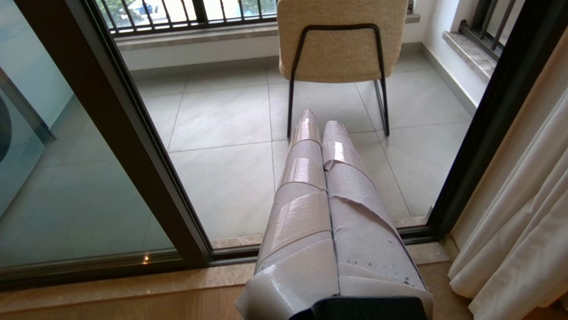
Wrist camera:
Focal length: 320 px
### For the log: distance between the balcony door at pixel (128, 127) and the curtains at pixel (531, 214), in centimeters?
94.6 cm

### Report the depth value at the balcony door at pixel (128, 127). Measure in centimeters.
I'd say 73.4 cm.

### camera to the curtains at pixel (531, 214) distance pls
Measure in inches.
27.6 in, roughly.

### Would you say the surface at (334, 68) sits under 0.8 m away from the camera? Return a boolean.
false

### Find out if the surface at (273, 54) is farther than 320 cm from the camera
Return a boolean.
false

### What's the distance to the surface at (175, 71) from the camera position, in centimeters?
Its depth is about 228.8 cm.

